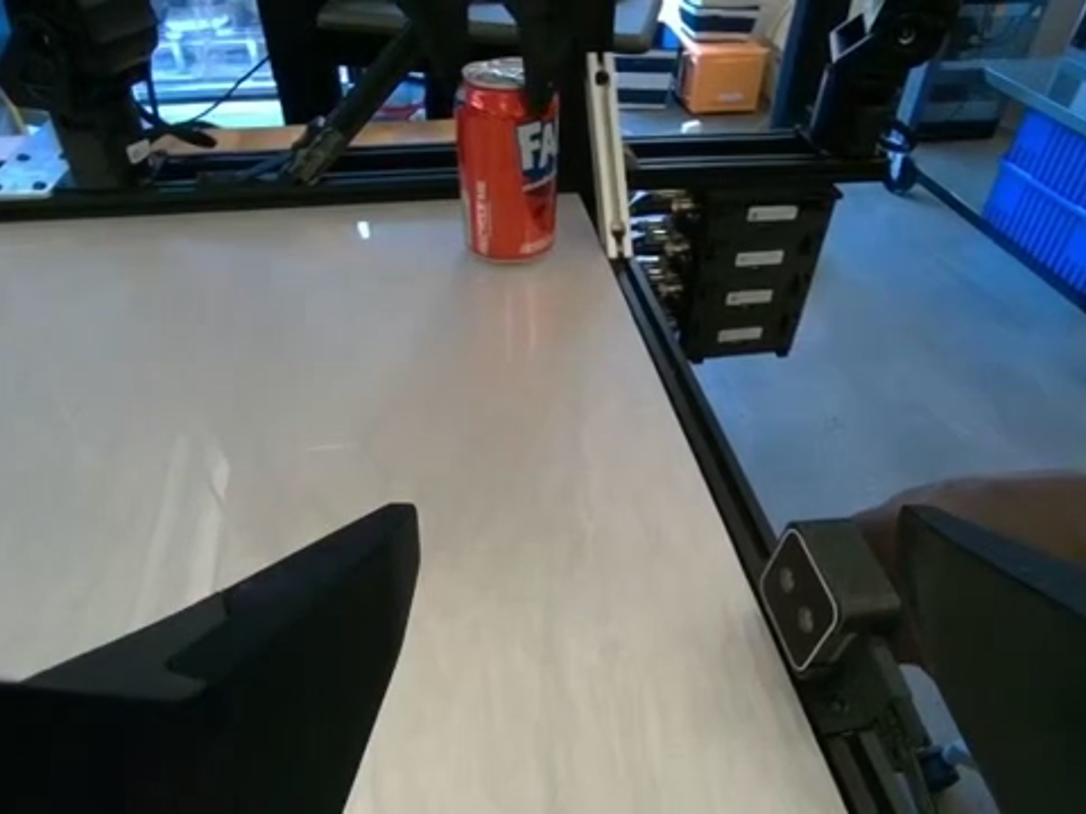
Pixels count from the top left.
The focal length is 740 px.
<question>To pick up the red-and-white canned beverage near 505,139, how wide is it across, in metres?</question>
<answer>Approximately 0.065 metres.</answer>
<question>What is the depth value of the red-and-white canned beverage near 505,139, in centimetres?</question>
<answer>The camera is 46.7 centimetres from the red-and-white canned beverage near 505,139.</answer>
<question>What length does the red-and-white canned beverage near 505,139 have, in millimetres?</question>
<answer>127 millimetres or so.</answer>
